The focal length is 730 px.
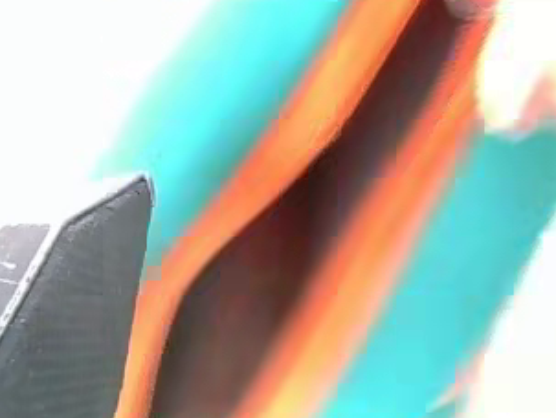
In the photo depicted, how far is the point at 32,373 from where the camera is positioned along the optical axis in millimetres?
71

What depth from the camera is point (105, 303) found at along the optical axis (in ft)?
0.30

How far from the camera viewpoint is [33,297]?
70 mm

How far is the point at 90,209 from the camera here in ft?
0.29

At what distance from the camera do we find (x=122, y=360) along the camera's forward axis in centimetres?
9.7

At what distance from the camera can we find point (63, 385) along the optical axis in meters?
0.08
